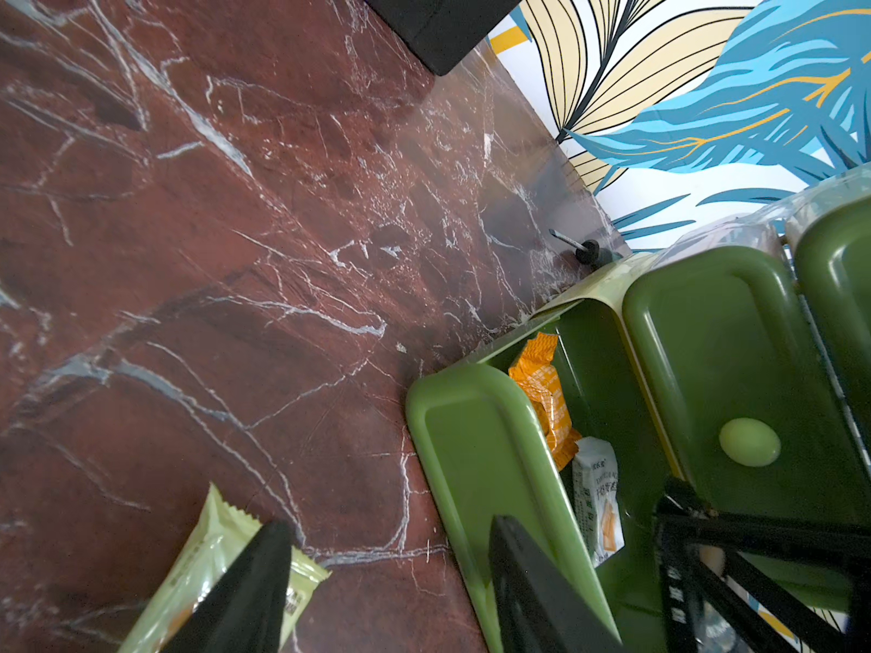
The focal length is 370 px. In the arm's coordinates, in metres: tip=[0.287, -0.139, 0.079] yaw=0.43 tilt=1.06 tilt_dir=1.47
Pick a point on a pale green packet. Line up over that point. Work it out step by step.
Pale green packet: pixel (206, 559)
Going straight down, the gripper lands at: (271, 515)
Error right in the picture ≈ -0.028 m
Error up in the picture ≈ -0.008 m
Picture right, in the arm's axes = (cos(yaw), sin(yaw)) = (cos(0.43), sin(0.43)) = (0.909, 0.417)
Picture up, in the arm's axes = (-sin(yaw), cos(yaw)) = (-0.417, 0.909)
Move = error right × picture right + error up × picture up = -0.028 × (0.909, 0.417) + (-0.008) × (-0.417, 0.909) = (-0.022, -0.019) m
New position = tip + move = (0.287, -0.139) + (-0.022, -0.019) = (0.265, -0.158) m
Distance to move = √((-0.022)² + (-0.019)²) = 0.029 m
Lined up before the move (within 0.02 m)? 0.029 ≥ 0.02, so no
